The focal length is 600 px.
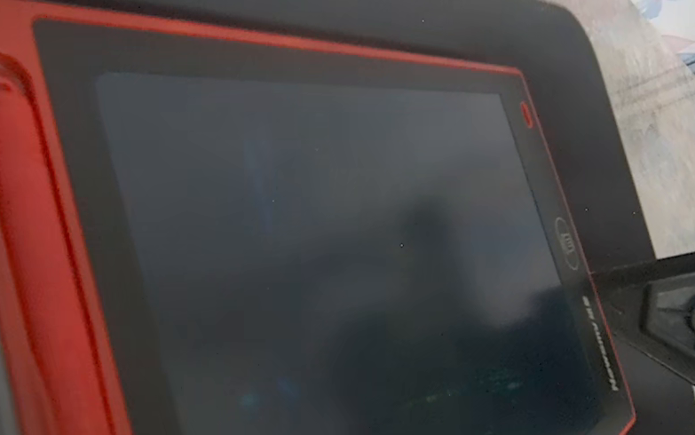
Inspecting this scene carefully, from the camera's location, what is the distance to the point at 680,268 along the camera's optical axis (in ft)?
0.68

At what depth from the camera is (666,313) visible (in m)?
0.20

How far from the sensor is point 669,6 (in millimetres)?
612

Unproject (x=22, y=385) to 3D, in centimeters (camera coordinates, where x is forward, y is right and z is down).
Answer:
(9.4, -5.3, 2.6)

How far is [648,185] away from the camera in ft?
1.43

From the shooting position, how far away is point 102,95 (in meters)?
0.12

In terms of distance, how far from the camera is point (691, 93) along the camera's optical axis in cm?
63.3

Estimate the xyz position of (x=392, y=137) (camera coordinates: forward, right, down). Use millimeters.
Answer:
(195, 14, -24)

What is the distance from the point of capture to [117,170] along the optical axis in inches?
4.52

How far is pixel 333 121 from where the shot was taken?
6.92 inches

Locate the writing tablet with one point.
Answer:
(335, 285)
